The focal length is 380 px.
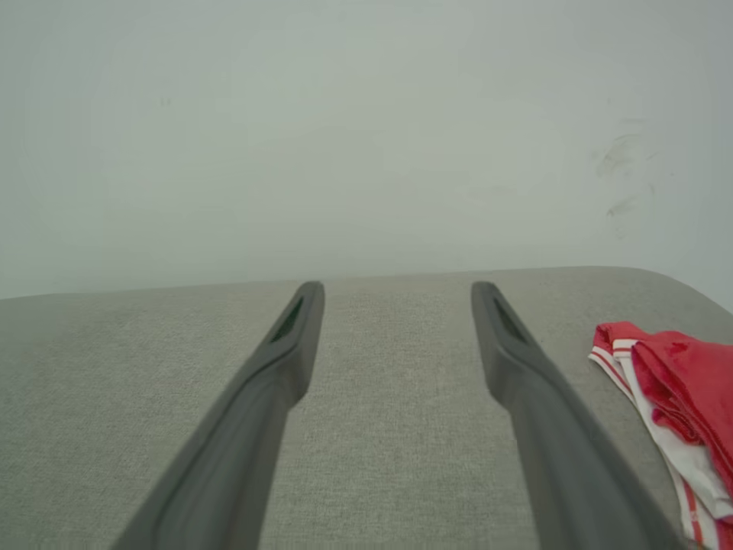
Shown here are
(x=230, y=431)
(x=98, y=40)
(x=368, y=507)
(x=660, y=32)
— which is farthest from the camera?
(x=98, y=40)

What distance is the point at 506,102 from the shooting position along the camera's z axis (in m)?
0.563

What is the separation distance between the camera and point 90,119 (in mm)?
667

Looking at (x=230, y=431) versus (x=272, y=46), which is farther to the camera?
(x=272, y=46)

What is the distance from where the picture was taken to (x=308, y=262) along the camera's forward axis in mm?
723

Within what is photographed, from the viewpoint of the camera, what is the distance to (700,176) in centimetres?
56.2

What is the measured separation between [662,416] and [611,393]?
3.9 cm

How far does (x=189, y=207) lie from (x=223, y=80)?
0.767 ft

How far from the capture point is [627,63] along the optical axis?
51.5 centimetres

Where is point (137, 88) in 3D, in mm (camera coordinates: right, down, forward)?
(-384, -313, 634)

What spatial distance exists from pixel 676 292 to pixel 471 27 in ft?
1.486

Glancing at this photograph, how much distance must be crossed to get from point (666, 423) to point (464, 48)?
0.542 metres

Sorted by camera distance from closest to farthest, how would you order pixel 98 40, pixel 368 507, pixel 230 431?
pixel 230 431 → pixel 368 507 → pixel 98 40

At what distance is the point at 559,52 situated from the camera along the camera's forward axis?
52.3cm

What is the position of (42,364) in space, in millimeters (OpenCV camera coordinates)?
(-325, 90, 386)

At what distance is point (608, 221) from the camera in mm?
616

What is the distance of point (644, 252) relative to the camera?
24.73 inches

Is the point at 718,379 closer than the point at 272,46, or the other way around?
the point at 718,379

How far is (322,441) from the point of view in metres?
0.257

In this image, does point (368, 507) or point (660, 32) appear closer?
point (368, 507)

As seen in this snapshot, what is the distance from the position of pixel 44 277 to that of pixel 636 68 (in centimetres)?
118.5

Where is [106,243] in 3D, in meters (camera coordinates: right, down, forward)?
(-0.519, -0.064, 0.769)

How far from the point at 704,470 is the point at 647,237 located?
0.553 metres
